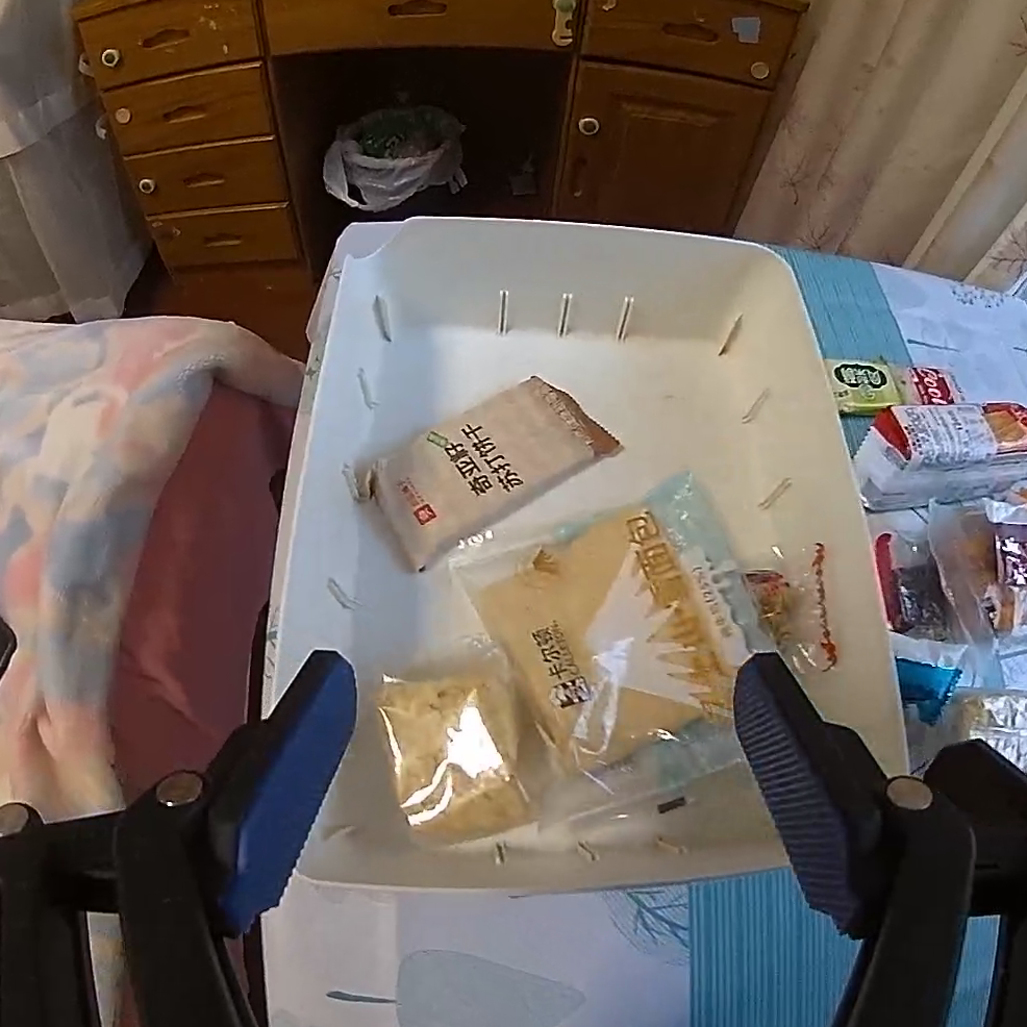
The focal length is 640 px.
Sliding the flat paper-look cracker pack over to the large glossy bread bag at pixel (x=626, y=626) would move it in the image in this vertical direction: down.
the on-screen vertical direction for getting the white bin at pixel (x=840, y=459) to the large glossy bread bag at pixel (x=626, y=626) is down
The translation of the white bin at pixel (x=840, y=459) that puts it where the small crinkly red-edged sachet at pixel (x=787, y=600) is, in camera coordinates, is 20 millimetres left, 64 millimetres down and 14 millimetres forward.
